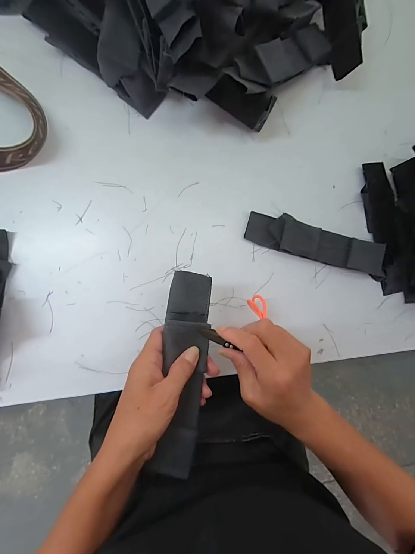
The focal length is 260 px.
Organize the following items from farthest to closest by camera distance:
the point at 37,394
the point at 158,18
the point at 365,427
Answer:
1. the point at 365,427
2. the point at 37,394
3. the point at 158,18

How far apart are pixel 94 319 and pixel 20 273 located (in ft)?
0.370

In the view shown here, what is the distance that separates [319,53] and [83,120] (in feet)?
1.142

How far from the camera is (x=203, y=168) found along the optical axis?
370mm

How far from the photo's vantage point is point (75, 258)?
34.3cm

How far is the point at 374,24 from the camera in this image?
43.6 cm

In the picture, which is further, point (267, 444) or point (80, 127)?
point (80, 127)

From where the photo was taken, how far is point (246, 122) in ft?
1.138

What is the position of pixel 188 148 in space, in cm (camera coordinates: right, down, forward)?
(-2.7, -18.3, 36.8)

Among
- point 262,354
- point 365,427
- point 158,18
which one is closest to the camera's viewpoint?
point 262,354

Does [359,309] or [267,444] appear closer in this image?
[267,444]

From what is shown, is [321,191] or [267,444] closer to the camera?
[267,444]

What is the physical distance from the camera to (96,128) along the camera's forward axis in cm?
35.3

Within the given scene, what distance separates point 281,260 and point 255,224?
0.213 feet

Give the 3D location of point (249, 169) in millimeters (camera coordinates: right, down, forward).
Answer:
(61, -157, 377)

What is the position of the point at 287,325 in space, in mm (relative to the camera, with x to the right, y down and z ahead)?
(116, 71, 376)

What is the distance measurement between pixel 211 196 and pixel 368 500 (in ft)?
1.287

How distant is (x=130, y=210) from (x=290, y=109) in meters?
0.278

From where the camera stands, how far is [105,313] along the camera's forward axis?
1.134 ft

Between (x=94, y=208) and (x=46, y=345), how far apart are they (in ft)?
0.626

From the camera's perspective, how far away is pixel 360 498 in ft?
0.869

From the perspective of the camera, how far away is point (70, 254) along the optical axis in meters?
0.343

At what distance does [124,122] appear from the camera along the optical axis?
35.6 cm
